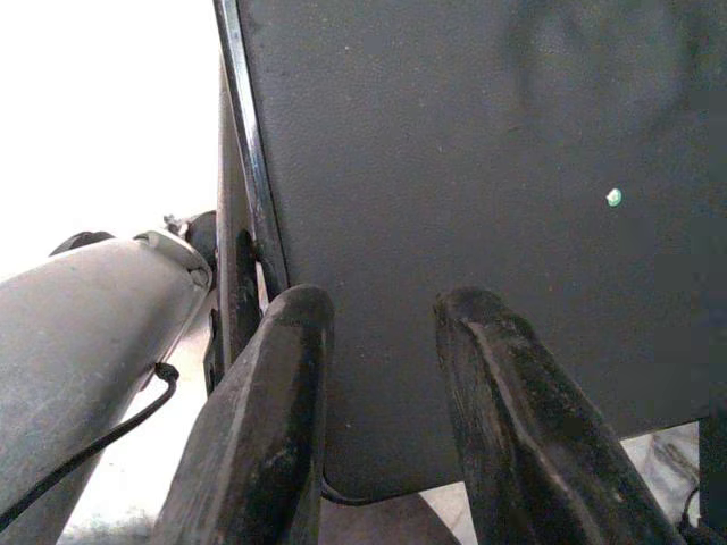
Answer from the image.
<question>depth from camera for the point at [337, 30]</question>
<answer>227 millimeters.</answer>
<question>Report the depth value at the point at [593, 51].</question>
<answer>252 millimeters.</answer>
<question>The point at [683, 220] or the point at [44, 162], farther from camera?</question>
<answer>The point at [44, 162].</answer>
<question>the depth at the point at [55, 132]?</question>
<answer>593 millimeters.</answer>
